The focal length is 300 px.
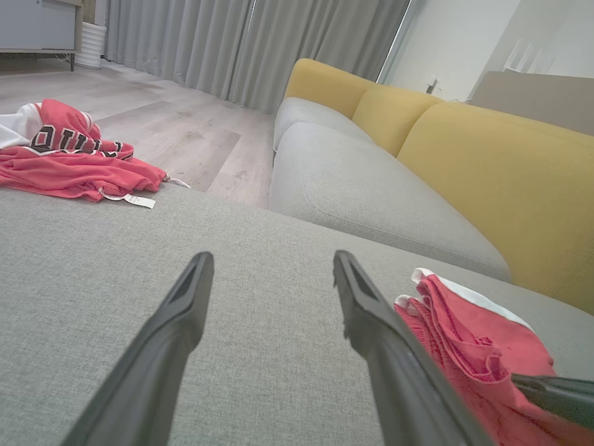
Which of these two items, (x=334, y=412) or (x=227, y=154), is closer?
(x=334, y=412)

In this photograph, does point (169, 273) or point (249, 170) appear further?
point (249, 170)

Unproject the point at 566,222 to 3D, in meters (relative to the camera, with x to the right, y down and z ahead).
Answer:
(0.616, 0.000, 0.718)

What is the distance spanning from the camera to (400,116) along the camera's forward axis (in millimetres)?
1774

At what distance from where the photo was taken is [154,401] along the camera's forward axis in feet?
0.175

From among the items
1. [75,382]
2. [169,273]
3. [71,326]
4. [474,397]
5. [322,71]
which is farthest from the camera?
[322,71]

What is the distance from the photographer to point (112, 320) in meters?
0.201

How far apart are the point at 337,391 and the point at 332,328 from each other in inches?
2.31

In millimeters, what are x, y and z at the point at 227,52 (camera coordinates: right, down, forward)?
(-766, -1881, 3328)

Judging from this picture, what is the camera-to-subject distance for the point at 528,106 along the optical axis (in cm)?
136.1

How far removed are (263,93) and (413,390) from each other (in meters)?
3.814

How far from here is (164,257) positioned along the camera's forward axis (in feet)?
0.898

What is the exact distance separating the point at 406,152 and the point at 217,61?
2.692m

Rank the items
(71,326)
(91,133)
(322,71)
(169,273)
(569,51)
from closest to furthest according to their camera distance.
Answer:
(71,326), (169,273), (91,133), (569,51), (322,71)

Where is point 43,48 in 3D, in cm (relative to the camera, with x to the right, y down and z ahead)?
(-175.9, -122.3, 194.2)

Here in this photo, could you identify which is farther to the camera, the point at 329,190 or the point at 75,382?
the point at 329,190

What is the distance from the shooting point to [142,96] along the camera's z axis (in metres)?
2.372

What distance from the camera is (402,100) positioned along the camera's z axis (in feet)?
6.064

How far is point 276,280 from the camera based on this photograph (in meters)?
0.301

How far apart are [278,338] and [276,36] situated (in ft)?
12.184

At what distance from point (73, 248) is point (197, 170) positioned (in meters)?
1.276

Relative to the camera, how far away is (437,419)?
2.16 inches

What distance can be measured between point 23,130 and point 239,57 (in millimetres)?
3499
